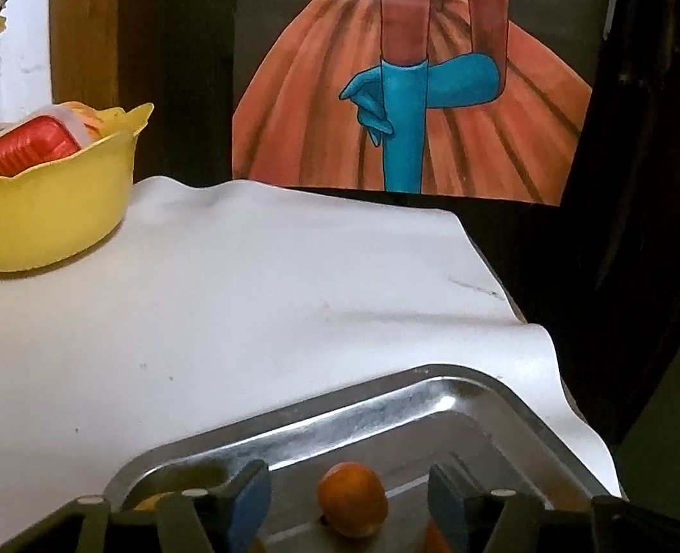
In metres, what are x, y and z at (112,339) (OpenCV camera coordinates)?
(-0.142, 0.035, 0.273)

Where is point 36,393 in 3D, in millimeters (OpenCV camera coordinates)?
(-174, 59, 226)

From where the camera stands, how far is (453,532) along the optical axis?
10.9 cm

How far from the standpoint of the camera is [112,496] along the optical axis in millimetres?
167

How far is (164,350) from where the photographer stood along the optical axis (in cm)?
26.8

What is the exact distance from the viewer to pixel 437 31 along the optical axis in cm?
65.3

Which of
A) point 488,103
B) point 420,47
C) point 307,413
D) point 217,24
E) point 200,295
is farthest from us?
point 488,103

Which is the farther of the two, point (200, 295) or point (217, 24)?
point (217, 24)

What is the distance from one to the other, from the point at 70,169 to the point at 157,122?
360mm

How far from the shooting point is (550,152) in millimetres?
785

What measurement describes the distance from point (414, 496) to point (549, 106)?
0.75m

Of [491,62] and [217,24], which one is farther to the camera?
[491,62]

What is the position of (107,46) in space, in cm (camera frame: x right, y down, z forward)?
(-23.6, -24.9, 41.2)

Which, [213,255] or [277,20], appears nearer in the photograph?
[213,255]

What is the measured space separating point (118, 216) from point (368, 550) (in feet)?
1.07

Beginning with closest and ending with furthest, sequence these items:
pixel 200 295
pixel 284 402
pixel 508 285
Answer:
pixel 284 402, pixel 200 295, pixel 508 285

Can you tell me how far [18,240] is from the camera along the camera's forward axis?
29.4cm

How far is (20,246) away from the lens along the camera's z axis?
29.8 cm

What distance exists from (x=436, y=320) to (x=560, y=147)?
0.63 meters

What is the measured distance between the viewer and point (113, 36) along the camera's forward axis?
409 millimetres

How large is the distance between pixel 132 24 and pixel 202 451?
47.9 centimetres

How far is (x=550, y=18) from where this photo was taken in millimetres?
653

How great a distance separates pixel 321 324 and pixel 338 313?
0.02m
